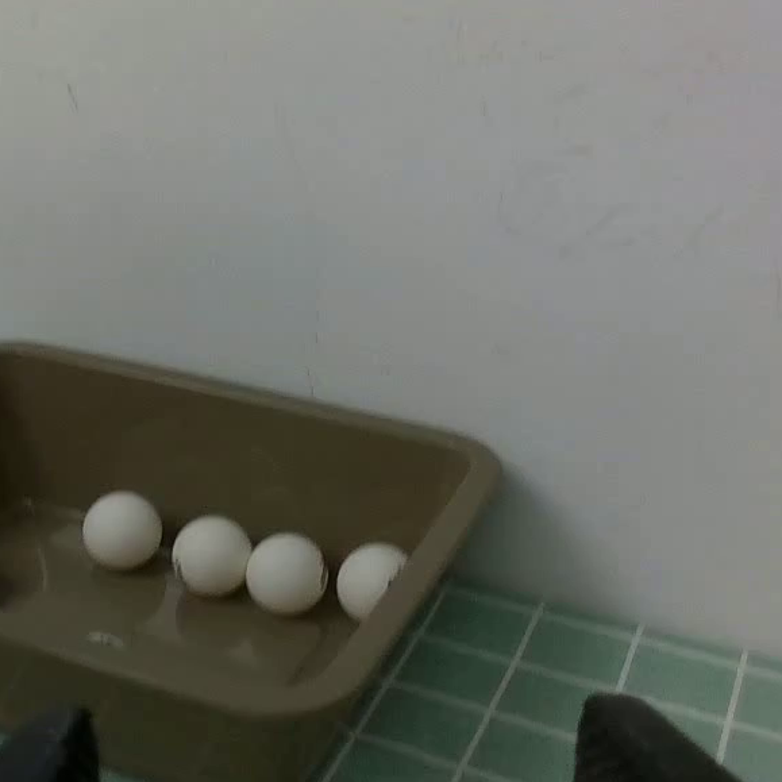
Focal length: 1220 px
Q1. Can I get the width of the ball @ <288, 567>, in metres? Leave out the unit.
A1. 0.030

